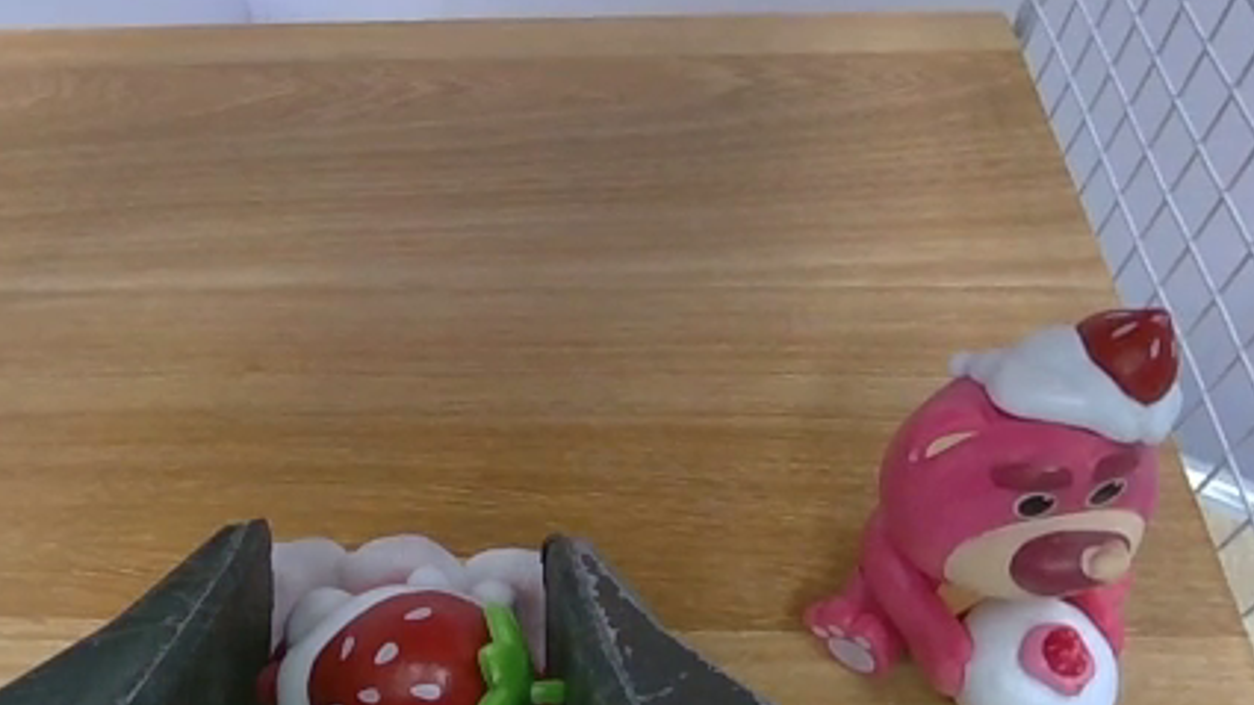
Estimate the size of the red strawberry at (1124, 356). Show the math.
True span ≈ 1.1 cm
Edges: (1089, 359), (1177, 353)
Span in the image = √((1177 - 1089)² + (359 - 353)²) = 88 px
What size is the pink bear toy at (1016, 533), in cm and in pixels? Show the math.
True span ≈ 6.0 cm
Edges: (945, 692), (1118, 311)
Span in the image = √((1118 - 945)² + (692 - 311)²) = 418 px
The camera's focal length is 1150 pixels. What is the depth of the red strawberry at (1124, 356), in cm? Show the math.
Distance = focal length · true span / span in the image = 1150 · 1.1 / 88 = 14.4 cm
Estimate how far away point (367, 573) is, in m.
0.14
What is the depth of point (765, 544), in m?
0.20
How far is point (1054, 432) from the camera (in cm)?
14.7
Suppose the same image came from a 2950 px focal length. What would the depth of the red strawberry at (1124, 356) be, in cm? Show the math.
Distance = focal length · true span / span in the image = 2950 · 1.1 / 88 = 36.9 cm
